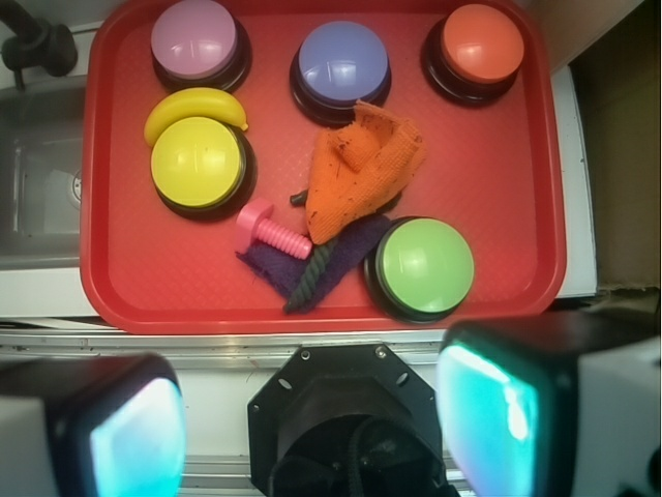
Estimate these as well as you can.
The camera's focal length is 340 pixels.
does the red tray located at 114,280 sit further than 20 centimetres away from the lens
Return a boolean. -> True
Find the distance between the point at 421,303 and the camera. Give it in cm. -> 25.2 centimetres
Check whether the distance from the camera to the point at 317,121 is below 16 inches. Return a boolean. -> True
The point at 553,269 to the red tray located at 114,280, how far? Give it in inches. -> 14.9 inches
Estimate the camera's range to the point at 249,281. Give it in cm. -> 28.9 centimetres
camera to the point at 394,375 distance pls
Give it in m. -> 0.267 metres
